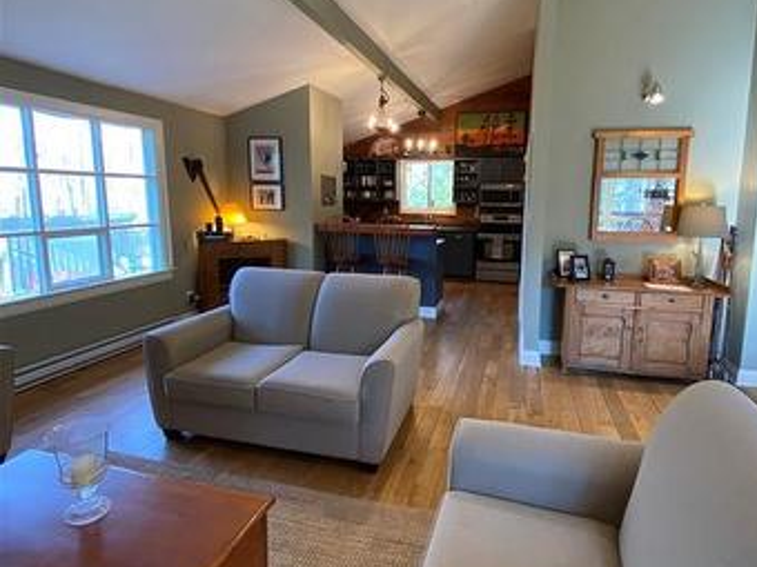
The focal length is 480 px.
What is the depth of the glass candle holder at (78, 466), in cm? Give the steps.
Endpoints: (73, 420), (98, 520)
Real span ≈ 31.5 cm
Apparent span = sqrt((98 - 73)^2 + (520 - 420)^2) = 103 px
Depth = focal length * real span / apparent span = 480 * 31.5 / 103 = 146.8 cm
